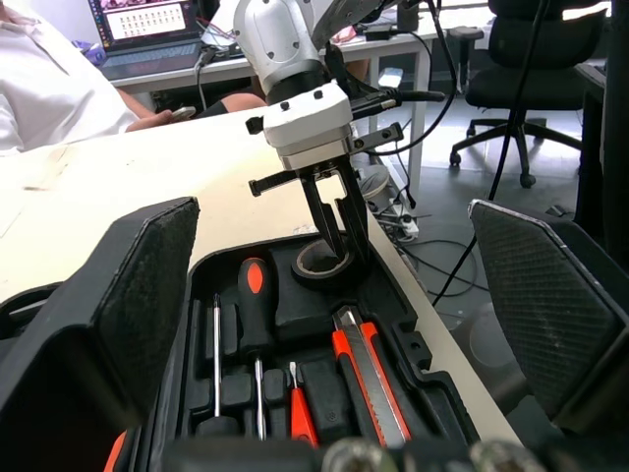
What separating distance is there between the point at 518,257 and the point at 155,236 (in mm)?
72

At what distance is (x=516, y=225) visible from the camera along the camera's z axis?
0.080 m

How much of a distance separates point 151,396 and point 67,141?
1012 millimetres

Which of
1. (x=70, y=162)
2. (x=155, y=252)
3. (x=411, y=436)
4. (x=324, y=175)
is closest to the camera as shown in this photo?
(x=155, y=252)

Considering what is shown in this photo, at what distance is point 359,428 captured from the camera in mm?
198

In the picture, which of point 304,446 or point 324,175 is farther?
point 324,175

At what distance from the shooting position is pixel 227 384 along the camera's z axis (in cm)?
22.1

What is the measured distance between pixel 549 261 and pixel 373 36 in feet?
3.911

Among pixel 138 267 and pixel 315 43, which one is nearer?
pixel 138 267

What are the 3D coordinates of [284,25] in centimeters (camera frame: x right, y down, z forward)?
(-2.1, -14.5, 26.5)

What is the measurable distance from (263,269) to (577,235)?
0.789 ft

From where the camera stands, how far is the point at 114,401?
63mm

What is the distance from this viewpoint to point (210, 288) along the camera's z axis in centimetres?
29.1

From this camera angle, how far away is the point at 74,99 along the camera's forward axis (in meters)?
0.902

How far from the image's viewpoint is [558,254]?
0.220 feet

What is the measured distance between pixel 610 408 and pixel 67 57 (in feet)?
3.958

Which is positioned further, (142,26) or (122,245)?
(142,26)

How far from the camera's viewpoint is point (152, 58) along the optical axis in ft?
4.170

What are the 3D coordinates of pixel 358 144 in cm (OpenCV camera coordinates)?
(2.9, -6.2, 26.5)

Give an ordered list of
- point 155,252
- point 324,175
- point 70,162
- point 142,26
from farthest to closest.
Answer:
point 142,26, point 70,162, point 324,175, point 155,252

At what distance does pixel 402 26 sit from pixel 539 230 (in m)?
1.215

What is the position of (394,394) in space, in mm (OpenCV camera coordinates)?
(43, 87, 210)

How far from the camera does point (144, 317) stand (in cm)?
6.7
